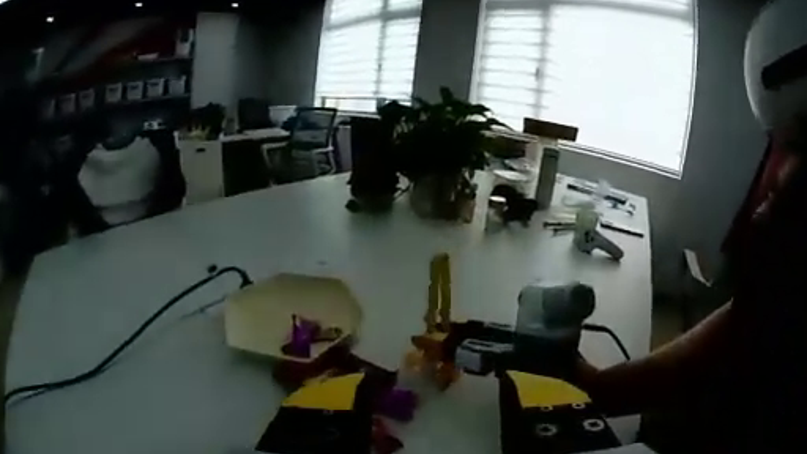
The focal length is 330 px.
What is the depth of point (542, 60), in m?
2.164
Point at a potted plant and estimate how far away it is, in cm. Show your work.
Location: (440, 137)
Edge pixels: (396, 167), (487, 142)
Size in pixels = sqrt((487 - 396)^2 + (167 - 142)^2) = 94 px
Physical size ≈ 28.1 cm
Depth = focal length * physical size / size in pixels = 330 * 28.1 / 94 = 98.6 cm
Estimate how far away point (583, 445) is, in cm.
6.2
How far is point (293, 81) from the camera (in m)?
3.971
